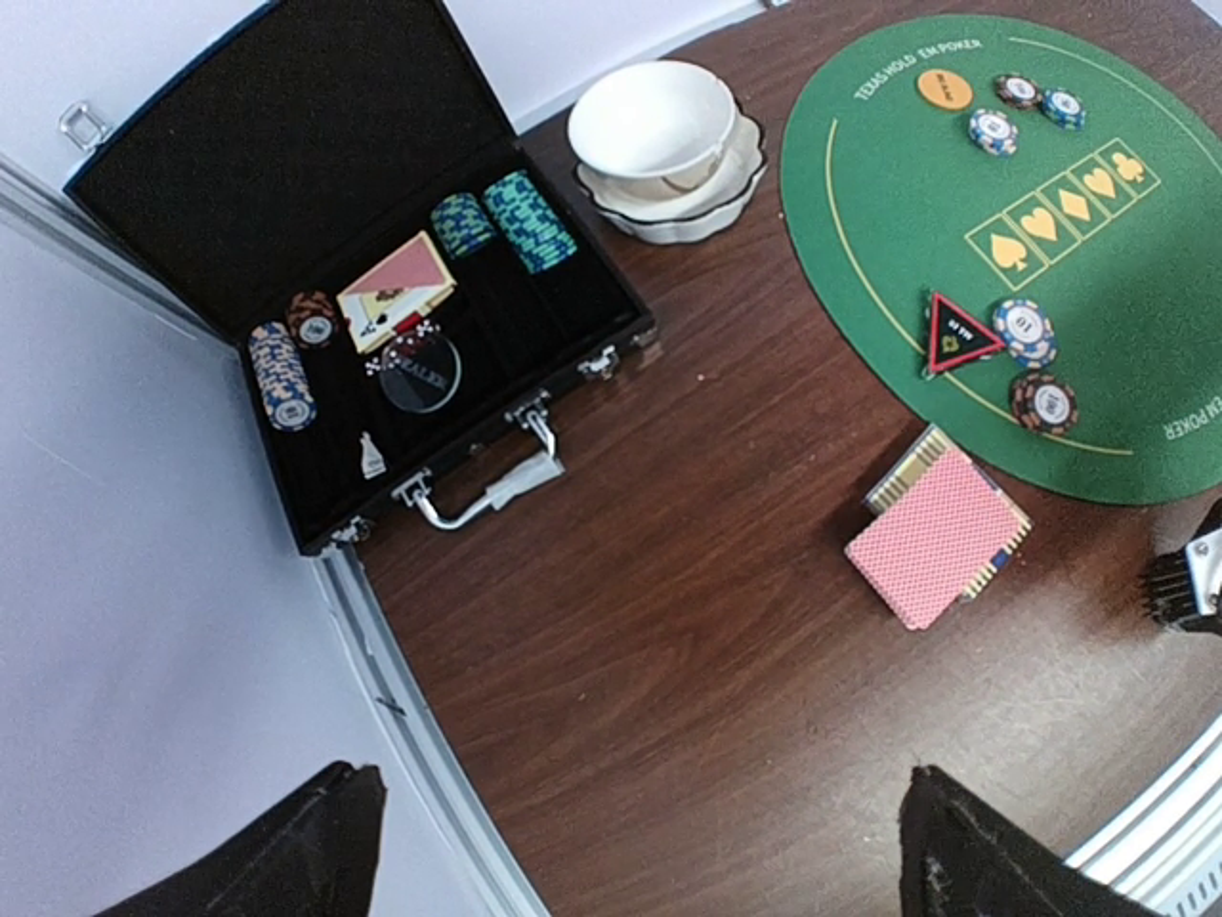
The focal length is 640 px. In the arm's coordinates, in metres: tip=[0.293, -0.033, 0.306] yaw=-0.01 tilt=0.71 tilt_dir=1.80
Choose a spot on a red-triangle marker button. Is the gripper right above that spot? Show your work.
Red-triangle marker button: pixel (961, 342)
Going straight down, the gripper lands at: (734, 690)
Error right in the image ~ 0.163 m
Error up in the image ~ 0.215 m
Image right, in the arm's axes = (cos(yaw), sin(yaw)) = (cos(-0.01), sin(-0.01)) = (1.000, -0.010)
Image up, in the arm's axes = (-sin(yaw), cos(yaw)) = (0.010, 1.000)
Move = error right * image right + error up * image up = 0.163 * (1.000, -0.010) + 0.215 * (0.010, 1.000) = (0.165, 0.213) m
Target = tip + move = (0.293, -0.033) + (0.165, 0.213) = (0.458, 0.180) m
Distance to move = sqrt(0.165**2 + 0.213**2) = 0.269 m
Lined up (within 0.02 m)? 0.269 >= 0.02, so no
